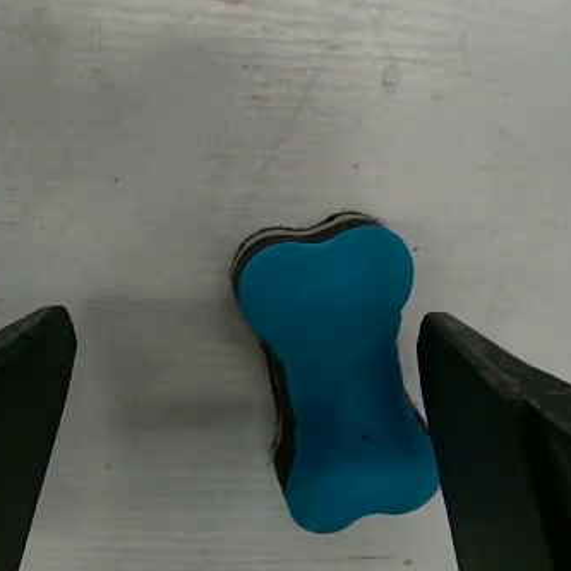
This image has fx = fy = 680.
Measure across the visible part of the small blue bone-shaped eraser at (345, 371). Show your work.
True span ≈ 7.0 cm
Opposite edges: (312, 227), (378, 513)
Apparent span = √((378 − 312)² + (513 − 227)²) = 294 px
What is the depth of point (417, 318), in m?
0.17
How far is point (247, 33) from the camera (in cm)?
14.9
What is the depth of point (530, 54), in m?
0.16
